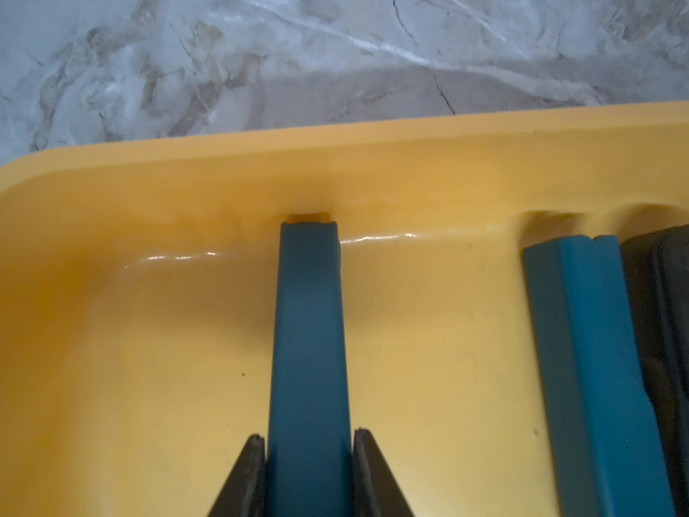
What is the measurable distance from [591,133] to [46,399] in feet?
0.72

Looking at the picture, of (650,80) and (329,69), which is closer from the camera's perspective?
(329,69)

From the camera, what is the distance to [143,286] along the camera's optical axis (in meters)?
0.14

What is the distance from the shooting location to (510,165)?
0.13 metres

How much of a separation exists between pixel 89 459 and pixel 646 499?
0.764ft

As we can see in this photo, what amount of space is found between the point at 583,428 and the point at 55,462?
22.1 centimetres

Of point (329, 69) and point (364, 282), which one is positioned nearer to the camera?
point (364, 282)

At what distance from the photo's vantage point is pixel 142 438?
0.433 ft

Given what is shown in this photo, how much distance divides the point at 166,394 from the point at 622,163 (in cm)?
21.1

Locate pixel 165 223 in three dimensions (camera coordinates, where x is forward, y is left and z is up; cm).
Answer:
(12.5, 7.7, 1.4)

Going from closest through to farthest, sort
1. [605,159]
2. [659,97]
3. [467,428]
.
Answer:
[605,159] < [467,428] < [659,97]

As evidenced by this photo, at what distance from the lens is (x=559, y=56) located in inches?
7.94

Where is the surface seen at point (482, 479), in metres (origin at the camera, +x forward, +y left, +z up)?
(0.154, -0.065, -0.099)

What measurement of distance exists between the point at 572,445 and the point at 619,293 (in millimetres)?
64

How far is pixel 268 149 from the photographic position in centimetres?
9.7

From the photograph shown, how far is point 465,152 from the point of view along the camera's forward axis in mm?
114

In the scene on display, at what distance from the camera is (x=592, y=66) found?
204mm

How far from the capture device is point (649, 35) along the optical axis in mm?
212

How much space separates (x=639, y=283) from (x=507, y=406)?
0.08m

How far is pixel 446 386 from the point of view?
0.16 m

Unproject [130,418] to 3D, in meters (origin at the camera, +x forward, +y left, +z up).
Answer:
(0.132, 0.101, -0.071)

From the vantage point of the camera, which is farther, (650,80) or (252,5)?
(650,80)

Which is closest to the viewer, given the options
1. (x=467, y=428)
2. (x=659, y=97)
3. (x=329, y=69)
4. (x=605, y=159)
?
(x=605, y=159)
